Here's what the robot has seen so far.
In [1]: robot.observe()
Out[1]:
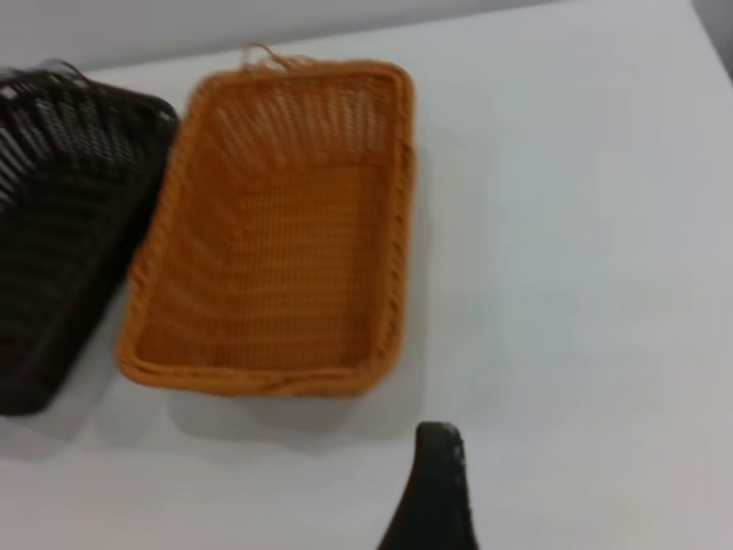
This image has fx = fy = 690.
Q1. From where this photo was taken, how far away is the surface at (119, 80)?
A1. 32.1 inches.

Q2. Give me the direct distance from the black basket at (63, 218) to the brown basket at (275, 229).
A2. 8.6 inches.

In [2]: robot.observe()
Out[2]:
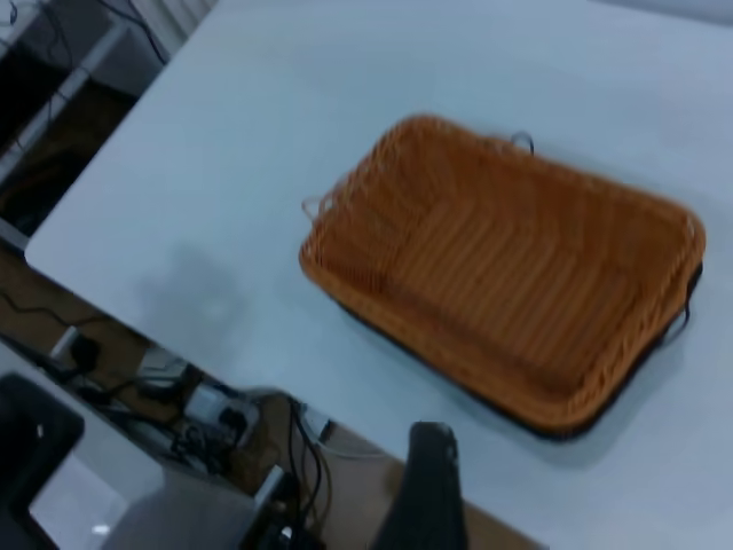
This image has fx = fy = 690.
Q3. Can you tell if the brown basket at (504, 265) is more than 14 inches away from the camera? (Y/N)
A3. Y.

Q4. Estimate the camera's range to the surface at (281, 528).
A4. 56.8 inches.

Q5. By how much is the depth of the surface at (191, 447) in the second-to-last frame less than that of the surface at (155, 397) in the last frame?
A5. 46.1 inches.

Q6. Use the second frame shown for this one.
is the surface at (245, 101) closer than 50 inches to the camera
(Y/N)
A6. Y.

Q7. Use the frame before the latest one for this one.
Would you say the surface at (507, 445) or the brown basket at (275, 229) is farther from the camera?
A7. The brown basket at (275, 229).

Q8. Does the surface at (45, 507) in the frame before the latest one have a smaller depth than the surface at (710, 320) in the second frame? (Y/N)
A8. Y.

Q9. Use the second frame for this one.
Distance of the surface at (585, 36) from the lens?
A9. 30.0 inches.

